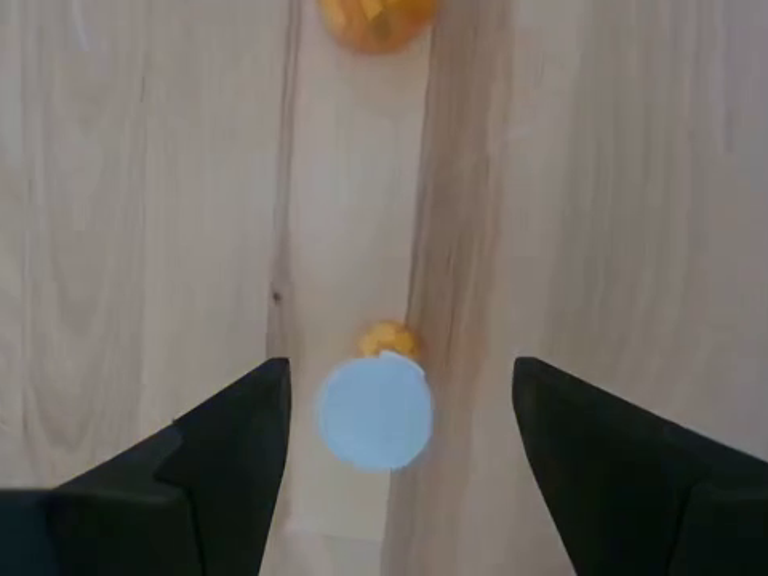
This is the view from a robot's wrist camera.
What is the forward (approach-axis) distance from the jaw tips to the white cap at (373,399)?

0.8 cm.

lateral delta fingertips to the white cap at (373,399)

Left: 0.7 cm.

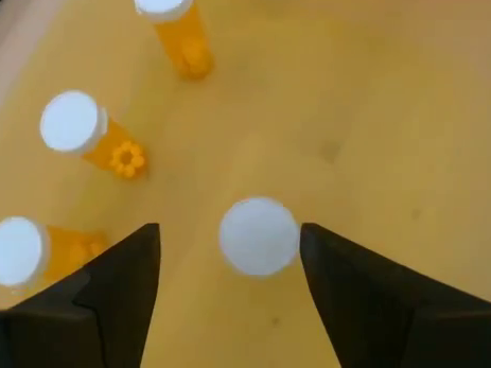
What is the forward (approach-axis) distance from the jaw tips to the round white cap at (258,226)?

0.5 cm.

lateral delta fingertips to the round white cap at (258,226)

Right: 0.9 cm.

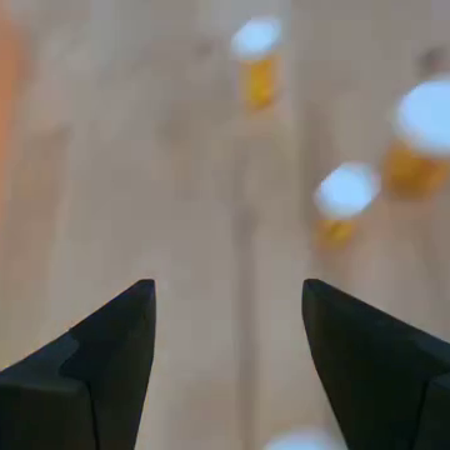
What is the forward (approach-axis) distance from the jaw tips to the round white cap at (254,43)?
(A) 18.7 cm (B) 11.6 cm

A

lateral delta fingertips to the round white cap at (254,43)
(A) left: 2.7 cm (B) right: 2.7 cm

B

